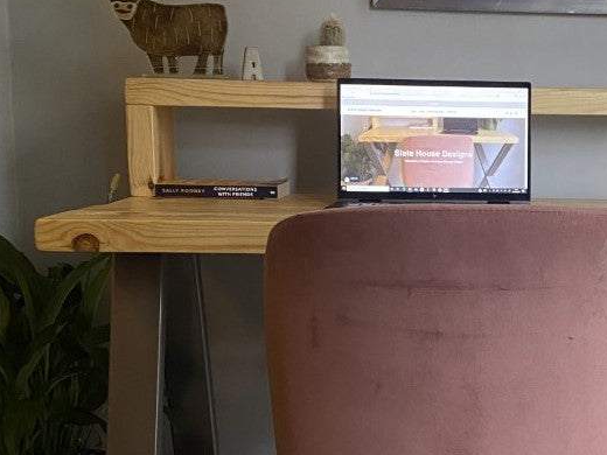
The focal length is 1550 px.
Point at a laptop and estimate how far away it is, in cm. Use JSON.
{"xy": [432, 140], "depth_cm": 246.6}
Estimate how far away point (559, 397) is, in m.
1.924
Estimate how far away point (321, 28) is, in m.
2.613
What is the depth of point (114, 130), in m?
2.663
